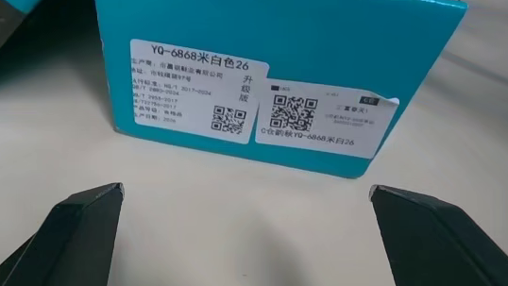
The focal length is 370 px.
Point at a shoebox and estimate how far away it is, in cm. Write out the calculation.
Location: (259, 63)
Opposite edges: (105, 62), (433, 62)
Size in pixels = 433 - 105 = 328 px
True size ≈ 12.3 cm
Distance from the camera = focal length · true size / size in pixels = 370 · 12.3 / 328 = 13.9 cm
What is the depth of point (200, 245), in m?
0.148
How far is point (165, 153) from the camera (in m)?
0.177
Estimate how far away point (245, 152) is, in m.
0.176
